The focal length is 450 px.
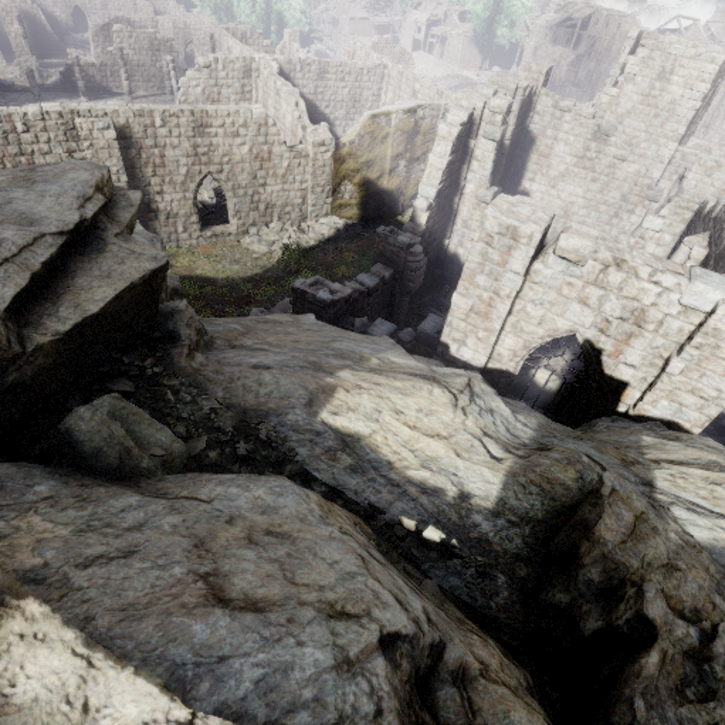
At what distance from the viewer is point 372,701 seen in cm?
233

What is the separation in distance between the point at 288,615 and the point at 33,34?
243 feet

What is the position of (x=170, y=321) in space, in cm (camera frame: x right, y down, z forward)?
(-274, -59, 659)

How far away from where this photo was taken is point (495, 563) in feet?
14.3

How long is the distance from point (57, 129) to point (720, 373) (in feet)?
77.5

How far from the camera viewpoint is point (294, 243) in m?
24.3

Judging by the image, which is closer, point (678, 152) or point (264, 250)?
point (264, 250)

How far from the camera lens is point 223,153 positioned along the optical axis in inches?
868

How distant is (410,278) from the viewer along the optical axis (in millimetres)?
17414

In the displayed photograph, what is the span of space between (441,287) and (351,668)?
834 inches

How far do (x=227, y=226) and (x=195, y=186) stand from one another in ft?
9.15

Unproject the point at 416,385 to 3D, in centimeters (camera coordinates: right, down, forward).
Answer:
(73, 30, 606)

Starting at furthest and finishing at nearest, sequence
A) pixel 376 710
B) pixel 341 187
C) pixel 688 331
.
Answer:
pixel 341 187 > pixel 688 331 > pixel 376 710

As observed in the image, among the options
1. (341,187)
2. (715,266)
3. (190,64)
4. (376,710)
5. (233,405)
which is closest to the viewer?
(376,710)

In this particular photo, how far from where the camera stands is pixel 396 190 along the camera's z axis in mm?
27413

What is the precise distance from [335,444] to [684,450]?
5.16 m

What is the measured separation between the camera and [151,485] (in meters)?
3.83

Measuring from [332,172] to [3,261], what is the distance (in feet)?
74.1

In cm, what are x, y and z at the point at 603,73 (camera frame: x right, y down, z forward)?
(3134, -3758, 5852)

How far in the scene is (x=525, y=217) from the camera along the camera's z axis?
938 centimetres

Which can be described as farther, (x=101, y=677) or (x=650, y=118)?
(x=650, y=118)

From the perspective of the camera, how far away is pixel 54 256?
4959 millimetres
